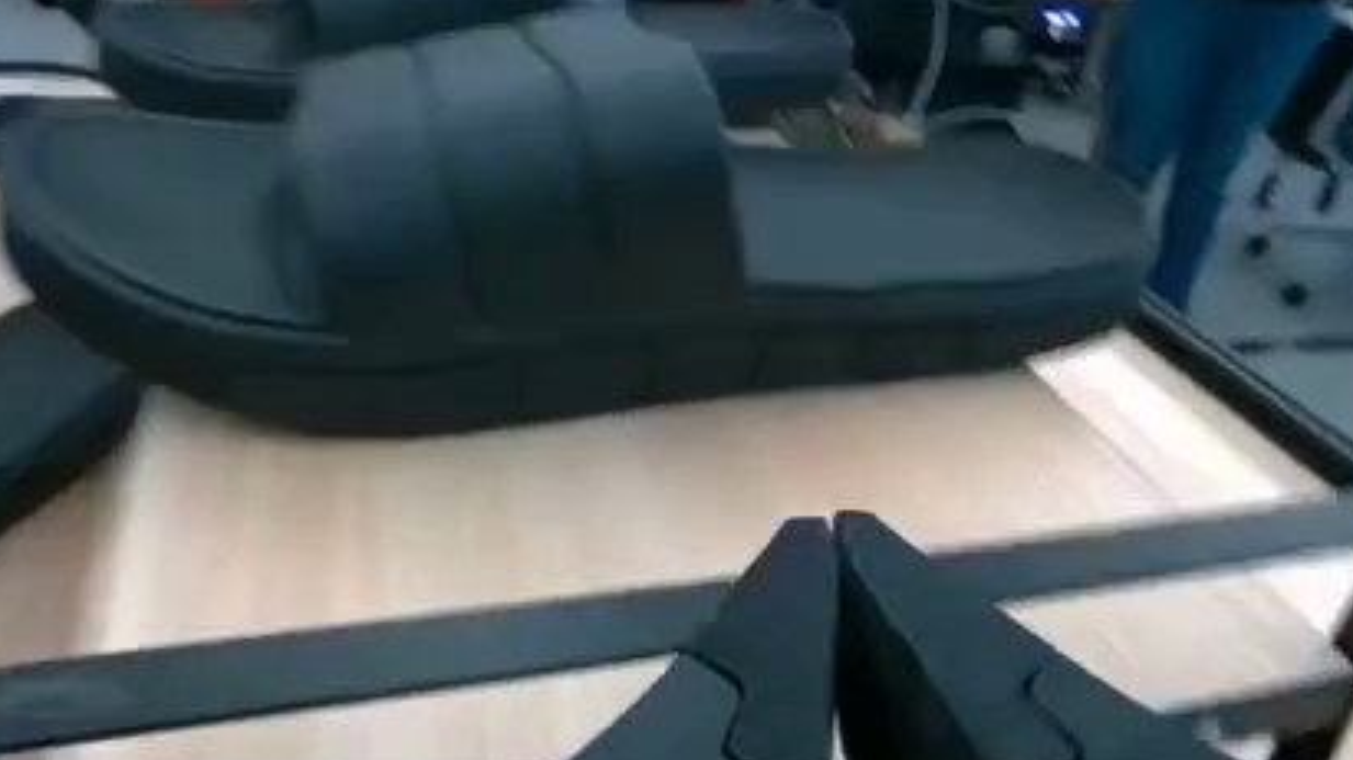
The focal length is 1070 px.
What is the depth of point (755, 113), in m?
0.409
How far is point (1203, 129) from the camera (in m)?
2.264
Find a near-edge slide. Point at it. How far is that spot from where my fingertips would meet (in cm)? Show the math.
Where the fingertips would meet: pixel (826, 560), depth ≈ 10.9 cm
Near-edge slide: pixel (495, 251), depth ≈ 21.4 cm
Forward = object depth − fingertip depth = 21.4 − 10.9 = 10.5 cm
Right of the fingertips ≈ -5.6 cm
Down from the fingertips ≈ -4.4 cm
Distance = √(forward² + right² + down²) = √(10.5² + (-5.6)² + (-4.4)²) = 12.7 cm
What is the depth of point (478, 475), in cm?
22.4
